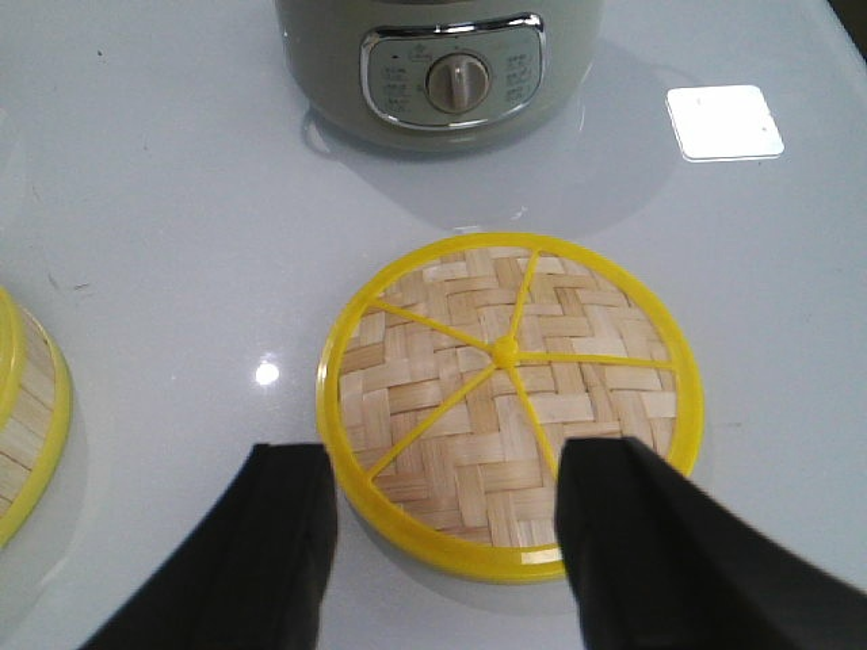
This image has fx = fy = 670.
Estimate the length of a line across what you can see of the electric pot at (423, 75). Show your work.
Actual span ≈ 21.5 cm
Opposite edges: (294, 75), (584, 75)
Span in the image = 584 − 294 = 290 px
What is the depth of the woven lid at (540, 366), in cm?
40.9
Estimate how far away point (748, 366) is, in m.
0.412
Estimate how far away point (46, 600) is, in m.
0.351
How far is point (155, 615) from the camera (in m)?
0.072
